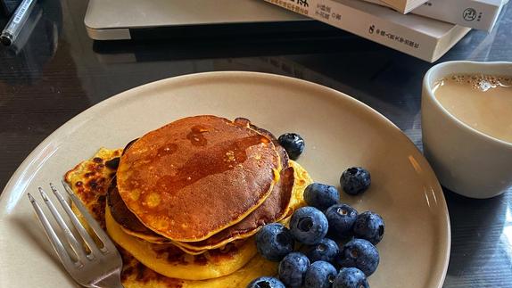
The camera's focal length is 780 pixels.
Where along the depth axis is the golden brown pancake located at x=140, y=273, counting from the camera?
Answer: about 39.4 cm
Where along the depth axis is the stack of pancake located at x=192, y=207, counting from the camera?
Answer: about 38.6 cm
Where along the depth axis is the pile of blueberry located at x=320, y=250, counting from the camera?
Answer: about 38.8 cm
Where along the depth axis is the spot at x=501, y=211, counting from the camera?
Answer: about 44.7 cm
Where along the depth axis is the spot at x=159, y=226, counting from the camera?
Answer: about 38.3 cm
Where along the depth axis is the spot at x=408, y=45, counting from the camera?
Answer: about 51.9 cm
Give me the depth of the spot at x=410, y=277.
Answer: about 38.3 cm
